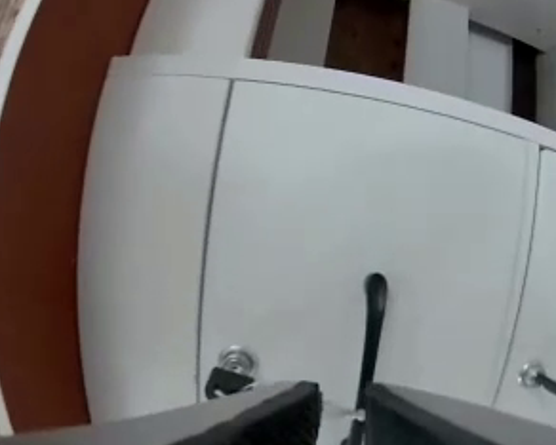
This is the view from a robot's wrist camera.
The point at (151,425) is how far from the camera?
The point at (151,425) sits about 6.8 centimetres away.

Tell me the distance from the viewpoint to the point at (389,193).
13.9 centimetres from the camera.

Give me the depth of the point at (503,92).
59.7 centimetres, roughly.

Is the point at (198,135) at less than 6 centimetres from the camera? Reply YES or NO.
NO

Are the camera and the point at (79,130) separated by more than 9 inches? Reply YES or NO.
NO

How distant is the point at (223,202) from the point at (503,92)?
It comes to 84.9 centimetres.

